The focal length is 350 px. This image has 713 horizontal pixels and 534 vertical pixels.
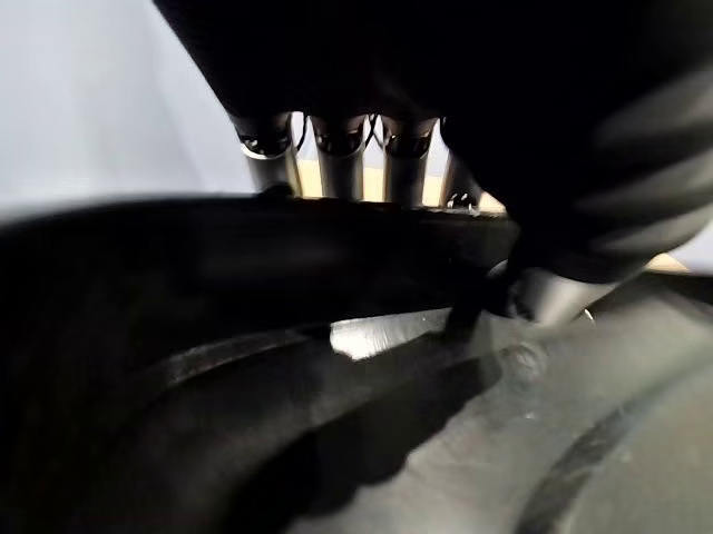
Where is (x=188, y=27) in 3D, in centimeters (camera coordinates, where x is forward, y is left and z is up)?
(6.5, 3.2, 4.8)

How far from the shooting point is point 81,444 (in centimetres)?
11.0

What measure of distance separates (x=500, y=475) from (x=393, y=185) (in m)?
0.126

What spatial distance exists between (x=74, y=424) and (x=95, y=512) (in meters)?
0.028

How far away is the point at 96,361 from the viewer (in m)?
0.111

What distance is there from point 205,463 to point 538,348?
0.155 metres

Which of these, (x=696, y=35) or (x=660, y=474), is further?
(x=660, y=474)

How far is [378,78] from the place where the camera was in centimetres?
6.6

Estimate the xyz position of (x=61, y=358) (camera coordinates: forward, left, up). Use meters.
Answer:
(0.102, 0.088, -0.021)

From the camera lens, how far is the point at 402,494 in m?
0.133

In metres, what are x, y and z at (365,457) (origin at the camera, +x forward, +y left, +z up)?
(0.131, -0.001, -0.064)

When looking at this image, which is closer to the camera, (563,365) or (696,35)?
(696,35)

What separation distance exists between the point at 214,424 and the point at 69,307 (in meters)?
0.060

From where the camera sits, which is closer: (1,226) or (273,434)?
(1,226)

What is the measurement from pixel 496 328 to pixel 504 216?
59 millimetres

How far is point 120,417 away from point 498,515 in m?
0.144

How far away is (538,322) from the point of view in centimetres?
9.9

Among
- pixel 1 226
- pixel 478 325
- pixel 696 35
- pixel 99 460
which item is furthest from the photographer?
pixel 478 325

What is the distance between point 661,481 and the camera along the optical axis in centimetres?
14.9

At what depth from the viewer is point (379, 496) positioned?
130mm

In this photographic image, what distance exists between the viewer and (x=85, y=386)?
0.110 metres

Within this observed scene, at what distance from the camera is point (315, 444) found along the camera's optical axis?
12.6cm

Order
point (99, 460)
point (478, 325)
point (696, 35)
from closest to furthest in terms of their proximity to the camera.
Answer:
point (696, 35) → point (99, 460) → point (478, 325)
